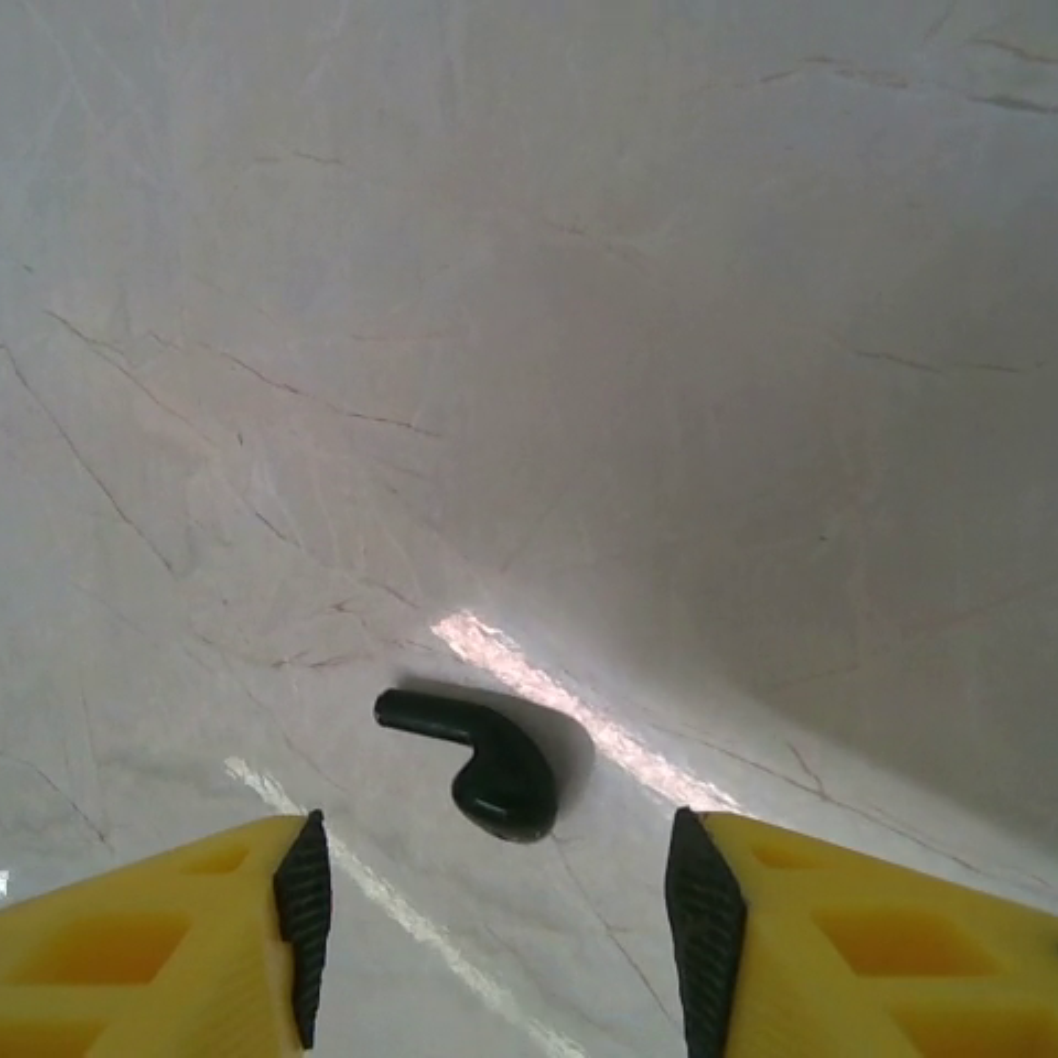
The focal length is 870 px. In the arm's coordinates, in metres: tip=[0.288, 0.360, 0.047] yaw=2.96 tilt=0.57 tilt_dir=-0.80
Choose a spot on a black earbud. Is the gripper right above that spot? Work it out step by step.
Black earbud: at (505, 787)
Going straight down, the gripper lands at: (605, 751)
Gap right in the picture ≈ -0.011 m
Gap up in the picture ≈ -0.004 m
Picture right, in the arm's axes = (cos(yaw), sin(yaw)) = (cos(2.96), sin(2.96)) = (-0.984, 0.181)
Picture up, in the arm's axes = (-sin(yaw), cos(yaw)) = (-0.181, -0.984)
Move = gap right × picture right + gap up × picture up = -0.011 × (-0.984, 0.181) + (-0.004) × (-0.181, -0.984) = (0.012, 0.002) m
Goal = tip + move = (0.288, 0.360) + (0.012, 0.002) = (0.300, 0.362) m
Length of the move = √(0.012² + 0.002²) = 0.012 m
Lined up (within 0.02 m)? 0.012 < 0.02, so yes
